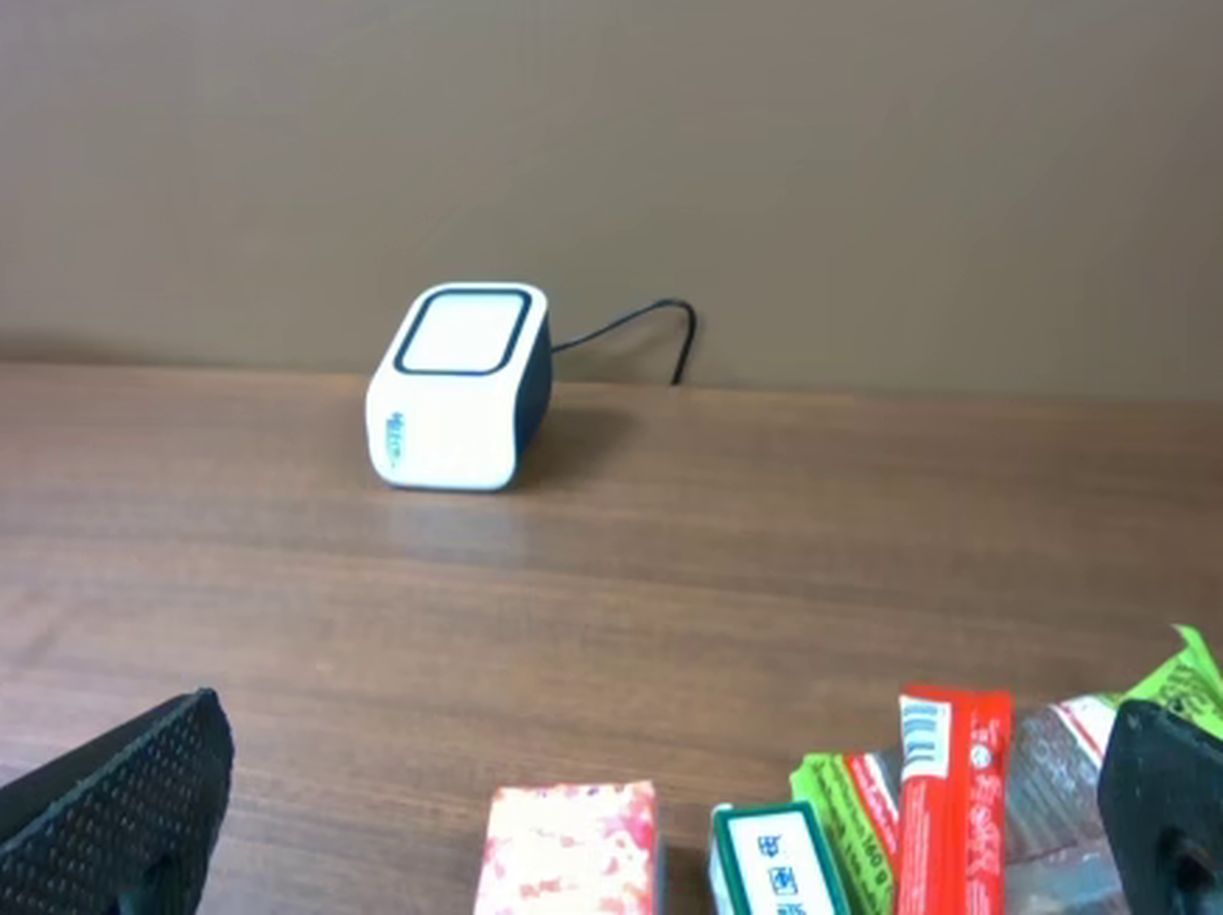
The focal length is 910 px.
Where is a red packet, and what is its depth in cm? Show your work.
Position in the image: (950, 720)
Endpoints: (901, 799), (1002, 803)
Size in pixels = sqrt((1002 - 901)^2 + (803 - 799)^2) = 101 px
Physical size ≈ 2.9 cm
Depth = focal length * physical size / size in pixels = 910 * 2.9 / 101 = 26.1 cm
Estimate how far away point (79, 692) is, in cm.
38.2
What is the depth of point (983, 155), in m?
0.55
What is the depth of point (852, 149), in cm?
56.0
